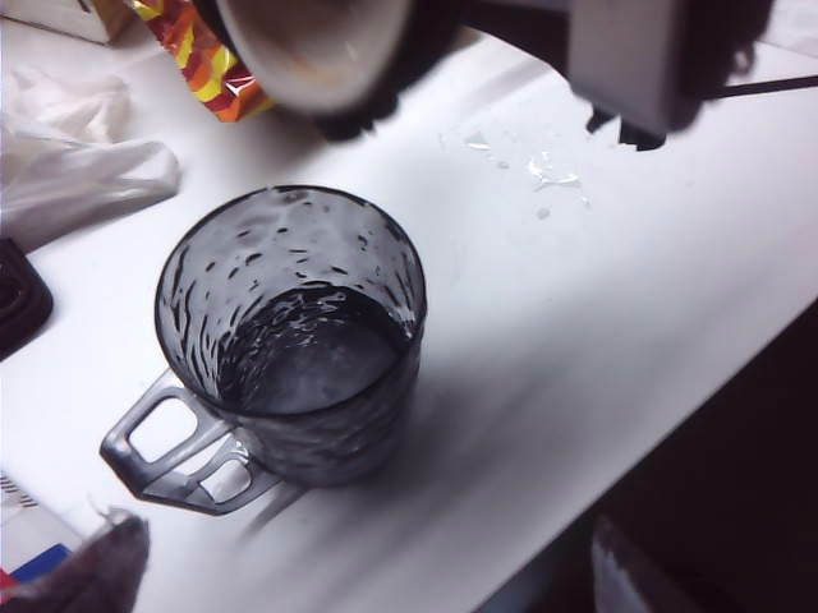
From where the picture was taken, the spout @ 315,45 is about 11cm away.
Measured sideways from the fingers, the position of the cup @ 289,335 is 5cm left.
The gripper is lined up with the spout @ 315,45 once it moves 1cm left and 7cm up.
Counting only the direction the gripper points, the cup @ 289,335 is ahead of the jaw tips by 14cm.
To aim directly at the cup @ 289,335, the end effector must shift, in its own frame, down.
